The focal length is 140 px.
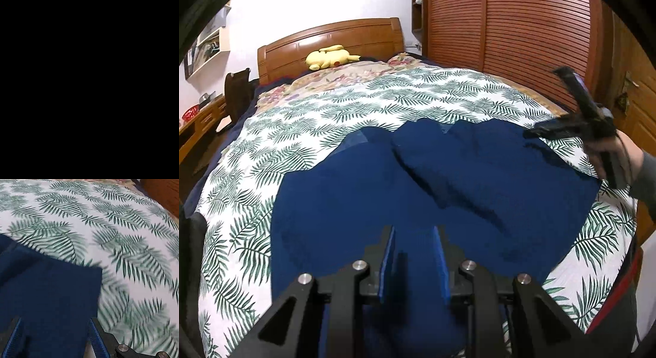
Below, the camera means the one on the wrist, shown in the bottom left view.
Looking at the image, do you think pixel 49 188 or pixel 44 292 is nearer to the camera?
pixel 44 292

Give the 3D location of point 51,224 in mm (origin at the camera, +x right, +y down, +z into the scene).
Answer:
(-94, -115, 347)

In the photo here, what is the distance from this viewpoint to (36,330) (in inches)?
5.81

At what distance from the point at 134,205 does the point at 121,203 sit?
51 mm

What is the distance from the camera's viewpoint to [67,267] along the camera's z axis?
0.757ft

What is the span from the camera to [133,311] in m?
0.22

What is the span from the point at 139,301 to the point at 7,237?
0.26 meters

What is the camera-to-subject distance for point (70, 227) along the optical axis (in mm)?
350

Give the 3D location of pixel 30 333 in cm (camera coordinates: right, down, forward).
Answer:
(-6.5, 7.6, 14.2)

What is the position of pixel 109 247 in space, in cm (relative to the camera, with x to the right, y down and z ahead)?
(4.5, -4.6, 32.0)

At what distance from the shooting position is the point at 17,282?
0.605ft

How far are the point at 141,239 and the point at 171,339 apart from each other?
0.875 ft

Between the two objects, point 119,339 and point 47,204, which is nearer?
point 119,339

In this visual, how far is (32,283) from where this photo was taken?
0.19 metres

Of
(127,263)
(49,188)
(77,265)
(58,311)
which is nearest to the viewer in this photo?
(58,311)

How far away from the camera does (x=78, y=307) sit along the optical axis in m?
0.19

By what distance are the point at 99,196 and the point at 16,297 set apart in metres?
0.55

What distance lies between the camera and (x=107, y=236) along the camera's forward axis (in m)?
0.35

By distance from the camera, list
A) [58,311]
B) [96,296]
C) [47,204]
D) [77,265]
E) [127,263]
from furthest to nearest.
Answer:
[47,204]
[127,263]
[77,265]
[96,296]
[58,311]

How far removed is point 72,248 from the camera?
0.951 ft

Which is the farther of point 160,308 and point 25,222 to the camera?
point 25,222

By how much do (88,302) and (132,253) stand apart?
0.19m

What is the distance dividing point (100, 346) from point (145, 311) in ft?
0.56
